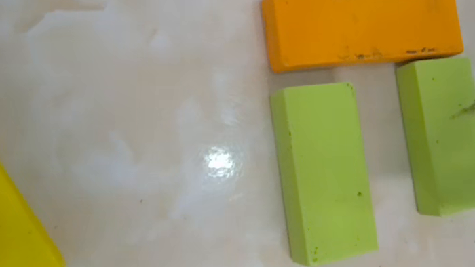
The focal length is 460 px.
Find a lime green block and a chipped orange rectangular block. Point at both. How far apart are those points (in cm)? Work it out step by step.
Lime green block: at (313, 114), depth ~ 16.6 cm
Chipped orange rectangular block: at (327, 26), depth ~ 17.3 cm
Gap in the image plane ~ 3.2 cm
Depth gap = 17.3 - 16.6 = 0.7 cm
Total distance = sqrt(gap in the image plane**2 + depth gap**2) = sqrt(3.2**2 + 0.7**2) = 3.3 cm
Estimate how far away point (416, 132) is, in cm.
19.0
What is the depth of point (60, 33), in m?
0.151
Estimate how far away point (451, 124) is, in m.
0.189
